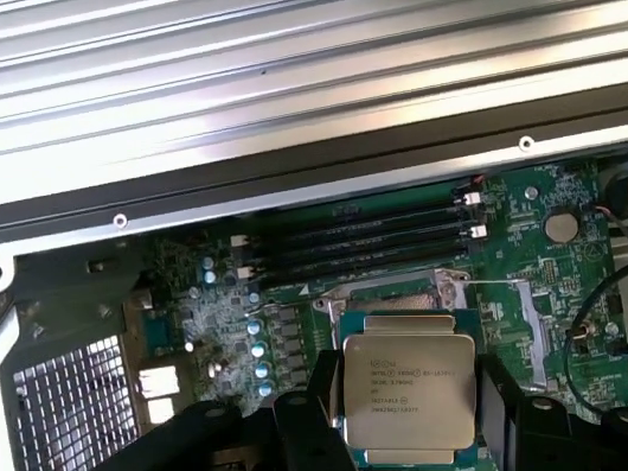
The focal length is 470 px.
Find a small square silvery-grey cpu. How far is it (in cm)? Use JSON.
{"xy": [409, 383], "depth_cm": 13.5}
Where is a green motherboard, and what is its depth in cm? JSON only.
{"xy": [252, 291], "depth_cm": 29.7}
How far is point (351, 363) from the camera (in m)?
0.14
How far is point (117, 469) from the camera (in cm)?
7.8
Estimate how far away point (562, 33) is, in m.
0.32
